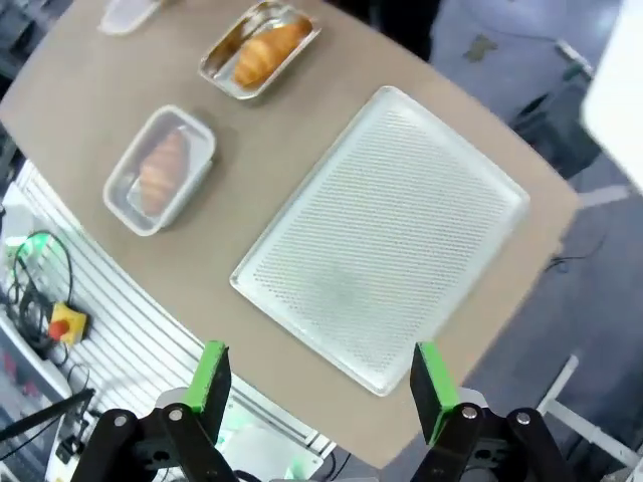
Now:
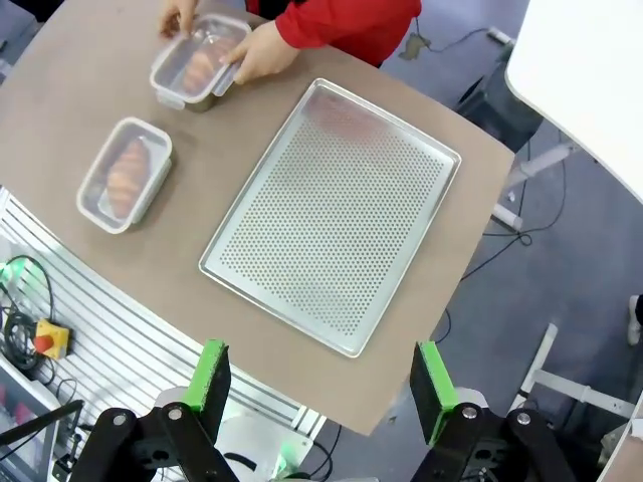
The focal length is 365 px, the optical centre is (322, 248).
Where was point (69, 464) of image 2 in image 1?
[74, 447]
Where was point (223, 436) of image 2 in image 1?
[234, 446]
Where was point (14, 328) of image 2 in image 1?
[30, 304]
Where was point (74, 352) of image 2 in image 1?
[90, 338]
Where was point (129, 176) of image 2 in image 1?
[164, 172]
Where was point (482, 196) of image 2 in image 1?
[542, 240]
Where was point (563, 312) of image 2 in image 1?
[586, 345]
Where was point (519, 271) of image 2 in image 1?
[552, 298]
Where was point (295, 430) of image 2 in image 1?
[308, 447]
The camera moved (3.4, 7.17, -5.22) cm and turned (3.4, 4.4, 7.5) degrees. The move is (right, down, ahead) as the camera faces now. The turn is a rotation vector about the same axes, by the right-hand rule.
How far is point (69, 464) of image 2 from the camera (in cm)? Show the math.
In image 1: (74, 447)
Lens distortion: too large to triangulate
Depth by eye: about 63.5 cm
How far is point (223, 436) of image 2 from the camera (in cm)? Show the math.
In image 1: (234, 446)
Lens distortion: too large to triangulate
Depth by eye: about 62.6 cm
